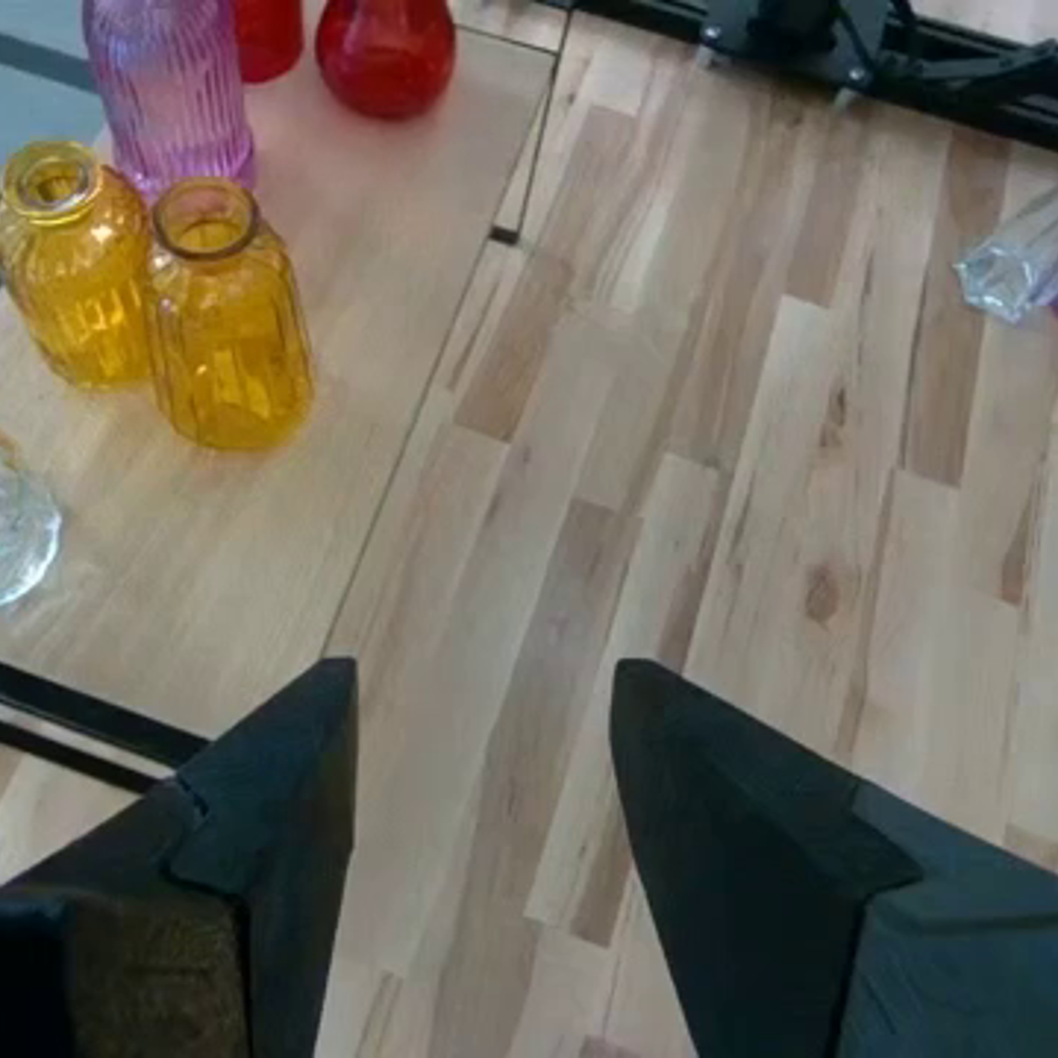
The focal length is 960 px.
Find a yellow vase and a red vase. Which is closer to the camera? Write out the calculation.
Yellow vase: at (69, 224), depth ≈ 33.2 cm
Red vase: at (389, 74), depth ≈ 45.2 cm
Comparison: 33.2 < 45.2
Closer to the camera: yellow vase
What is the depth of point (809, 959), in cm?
6.5
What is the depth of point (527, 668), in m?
0.522
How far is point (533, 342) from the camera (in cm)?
60.7
